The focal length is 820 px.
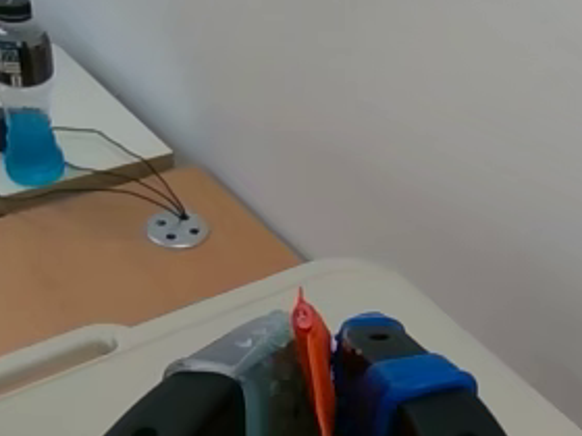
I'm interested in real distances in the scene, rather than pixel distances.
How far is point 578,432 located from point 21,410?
0.35m

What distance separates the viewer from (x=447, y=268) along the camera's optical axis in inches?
30.93

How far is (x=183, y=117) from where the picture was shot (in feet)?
3.72

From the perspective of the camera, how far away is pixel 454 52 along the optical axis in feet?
2.32

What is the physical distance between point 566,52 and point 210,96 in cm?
54.2

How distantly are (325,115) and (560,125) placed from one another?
0.30m

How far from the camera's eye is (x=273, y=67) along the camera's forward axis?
930mm

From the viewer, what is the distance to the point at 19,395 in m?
0.51

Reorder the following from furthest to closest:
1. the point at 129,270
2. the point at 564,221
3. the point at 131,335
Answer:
1. the point at 129,270
2. the point at 564,221
3. the point at 131,335

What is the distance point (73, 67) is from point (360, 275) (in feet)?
2.67

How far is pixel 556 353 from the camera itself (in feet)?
2.28

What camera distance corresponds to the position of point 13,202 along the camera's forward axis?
103.2cm

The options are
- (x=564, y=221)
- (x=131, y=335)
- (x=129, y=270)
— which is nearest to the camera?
(x=131, y=335)

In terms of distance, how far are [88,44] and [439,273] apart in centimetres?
73.9

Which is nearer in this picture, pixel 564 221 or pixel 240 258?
pixel 564 221

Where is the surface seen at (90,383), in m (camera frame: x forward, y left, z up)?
(0.523, 0.124, -0.105)

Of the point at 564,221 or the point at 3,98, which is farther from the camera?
the point at 3,98

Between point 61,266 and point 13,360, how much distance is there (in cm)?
40.6

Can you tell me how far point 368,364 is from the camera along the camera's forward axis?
0.11 metres

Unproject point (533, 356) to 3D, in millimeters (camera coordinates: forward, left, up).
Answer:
(721, -223, -126)

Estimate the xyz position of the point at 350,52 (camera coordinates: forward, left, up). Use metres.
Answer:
(0.818, -0.060, 0.159)

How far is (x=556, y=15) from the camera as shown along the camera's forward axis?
0.61 m
